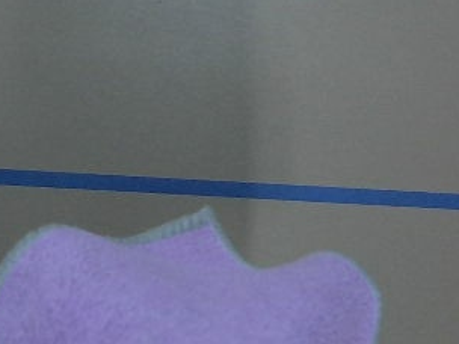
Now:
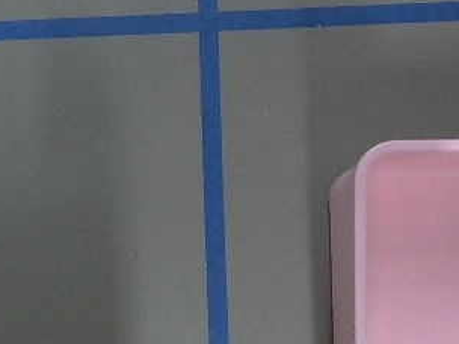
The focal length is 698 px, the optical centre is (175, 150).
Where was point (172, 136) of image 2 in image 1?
[450, 296]
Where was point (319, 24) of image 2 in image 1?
out of view
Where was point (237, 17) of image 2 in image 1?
out of view
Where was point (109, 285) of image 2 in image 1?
out of view
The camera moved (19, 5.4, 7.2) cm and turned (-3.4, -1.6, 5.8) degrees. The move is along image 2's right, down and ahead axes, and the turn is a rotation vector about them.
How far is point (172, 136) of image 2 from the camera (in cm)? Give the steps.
In image 1: (450, 296)
Lens distortion: small
Without the rotation = (450, 296) rotated by (3.4, 1.6, -5.8) degrees = (481, 225)
Disparity in x = 481 - 172 = 309 px
Pixels from centre = 481 - 175 = 306 px
Depth = (focal length * move right - pixels from centre * move ahead) / disparity = (698 * 19 - 306 * 7.2) / 309 = (13262 - 2203.2) / 309 = 11058.8 / 309 = 35.8 cm
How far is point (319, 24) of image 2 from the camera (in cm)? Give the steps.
In image 1: out of view, so can't triangulate
Depth ~ 35.8 cm
